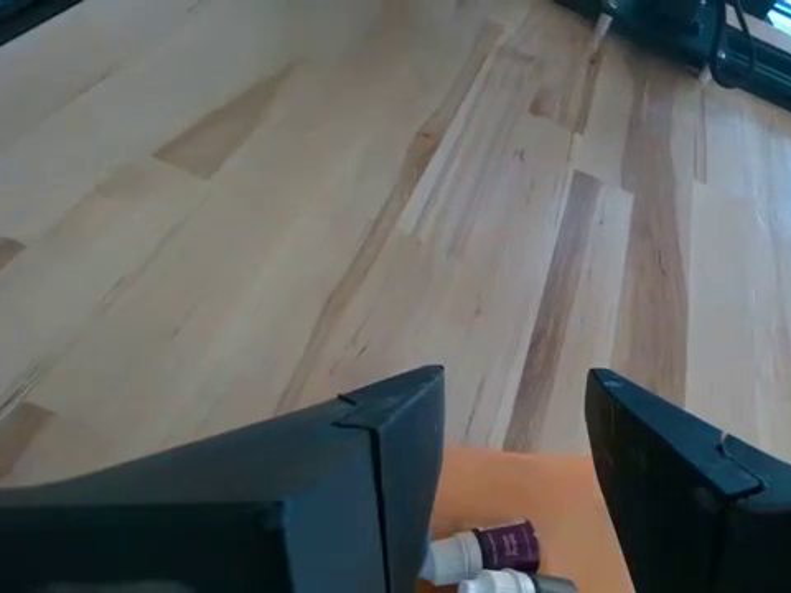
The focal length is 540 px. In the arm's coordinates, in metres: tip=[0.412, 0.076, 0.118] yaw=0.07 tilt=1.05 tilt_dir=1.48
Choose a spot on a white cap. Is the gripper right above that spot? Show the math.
White cap: at (452, 565)
Going straight down, the gripper lands at: (415, 538)
Gap right in the image ≈ 0.012 m
Gap up in the image ≈ -0.012 m
Image right, in the arm's axes = (cos(yaw), sin(yaw)) = (cos(0.07), sin(0.07)) = (0.998, 0.070)
Image up, in the arm's axes = (-sin(yaw), cos(yaw)) = (-0.070, 0.998)
Move = gap right * image right + gap up * image up = 0.012 * (0.998, 0.070) + (-0.012) * (-0.070, 0.998) = (0.013, -0.011) m
Goal = tip + move = (0.412, 0.076) + (0.013, -0.011) = (0.425, 0.065) m
Distance to move = sqrt(0.013^2 + (-0.011)^2) = 0.017 m
Lined up (within 0.02 m)? 0.017 < 0.02, so yes
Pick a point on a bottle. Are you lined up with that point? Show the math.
Bottle: at (491, 549)
Going straight down, the gripper lands at: (415, 538)
Gap right in the image ≈ 0.026 m
Gap up in the image ≈ -0.006 m
Image right, in the arm's axes = (cos(yaw), sin(yaw)) = (cos(0.07), sin(0.07)) = (0.998, 0.070)
Image up, in the arm's axes = (-sin(yaw), cos(yaw)) = (-0.070, 0.998)
Move = gap right * image right + gap up * image up = 0.026 * (0.998, 0.070) + (-0.006) * (-0.070, 0.998) = (0.026, -0.004) m
Goal = tip + move = (0.412, 0.076) + (0.026, -0.004) = (0.438, 0.072) m
Distance to move = sqrt(0.026^2 + (-0.004)^2) = 0.026 m
Lined up (within 0.02 m)? 0.026 >= 0.02, so no
